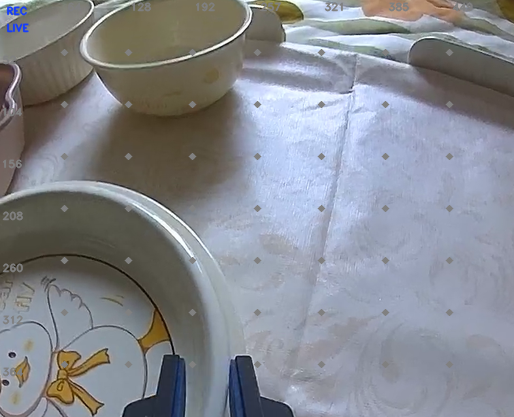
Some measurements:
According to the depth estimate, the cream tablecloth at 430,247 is 18 cm from the camera.
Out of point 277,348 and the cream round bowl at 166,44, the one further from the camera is the cream round bowl at 166,44.
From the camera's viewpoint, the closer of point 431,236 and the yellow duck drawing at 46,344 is the yellow duck drawing at 46,344.
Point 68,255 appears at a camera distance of 17 cm.
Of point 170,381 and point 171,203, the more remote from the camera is point 171,203.
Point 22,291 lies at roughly 16 cm from the camera.
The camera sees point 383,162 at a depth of 22 cm.
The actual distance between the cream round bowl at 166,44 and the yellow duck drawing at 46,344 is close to 22 cm.
